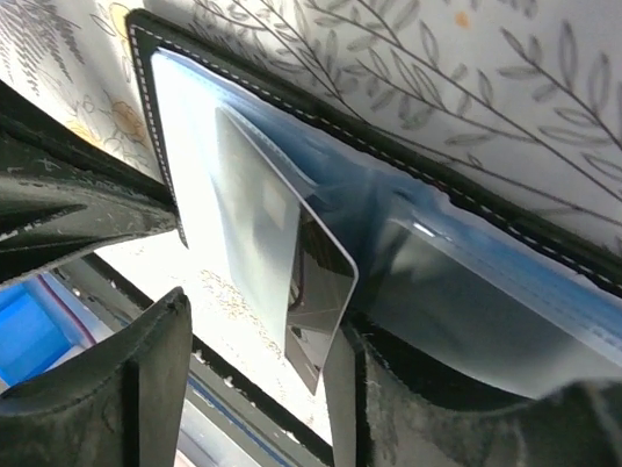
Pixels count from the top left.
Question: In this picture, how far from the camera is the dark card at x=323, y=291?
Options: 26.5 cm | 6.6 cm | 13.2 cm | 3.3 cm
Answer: 13.2 cm

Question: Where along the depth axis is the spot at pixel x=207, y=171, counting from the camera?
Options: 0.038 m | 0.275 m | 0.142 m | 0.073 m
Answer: 0.142 m

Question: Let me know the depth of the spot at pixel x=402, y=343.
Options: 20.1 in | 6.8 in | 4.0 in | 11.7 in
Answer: 4.0 in

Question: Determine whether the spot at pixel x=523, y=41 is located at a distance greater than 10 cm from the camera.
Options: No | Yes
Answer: No

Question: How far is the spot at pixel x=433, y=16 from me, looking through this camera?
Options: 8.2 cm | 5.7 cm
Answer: 8.2 cm

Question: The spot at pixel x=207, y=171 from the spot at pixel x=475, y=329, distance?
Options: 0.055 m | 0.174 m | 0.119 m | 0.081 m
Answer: 0.081 m

